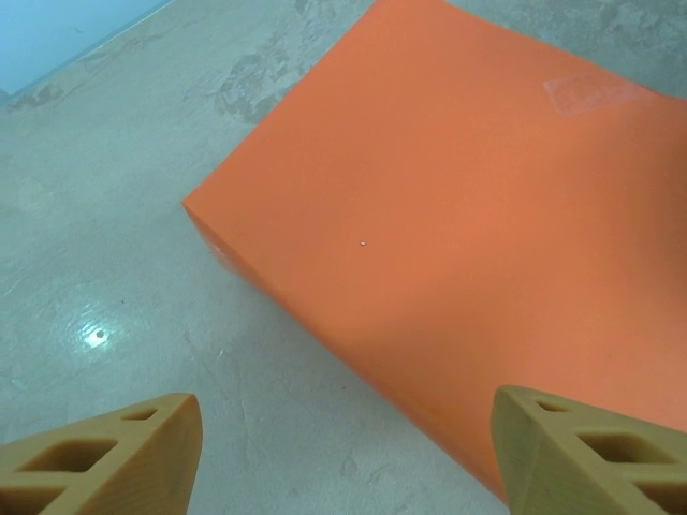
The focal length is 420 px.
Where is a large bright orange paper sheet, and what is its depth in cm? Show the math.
Pixel: (458, 201)
Opposite edges: (374, 386), (635, 85)
Span in pixels = sqrt((635 - 374)**2 + (386 - 85)**2) = 398 px
True span ~ 14.9 cm
Depth = focal length * true span / span in pixels = 420 * 14.9 / 398 = 15.7 cm
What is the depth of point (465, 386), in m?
0.132
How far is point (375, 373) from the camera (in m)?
0.141
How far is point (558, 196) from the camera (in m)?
0.148
